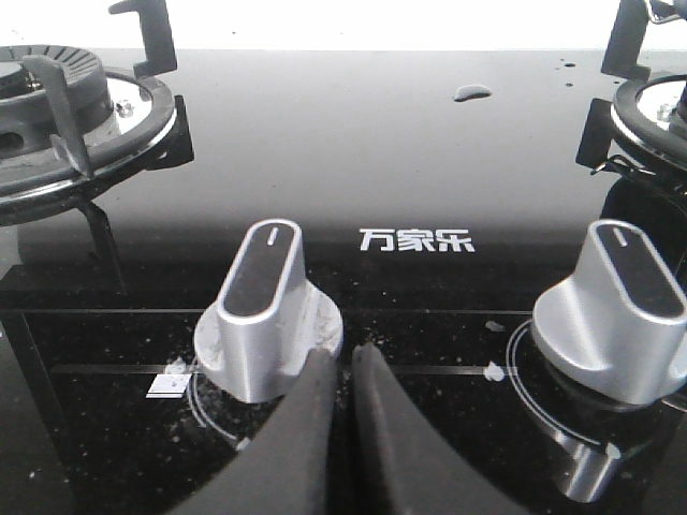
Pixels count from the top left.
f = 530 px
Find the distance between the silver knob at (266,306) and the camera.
0.128 m

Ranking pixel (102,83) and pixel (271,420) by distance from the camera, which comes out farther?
pixel (102,83)

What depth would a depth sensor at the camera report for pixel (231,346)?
0.127 m

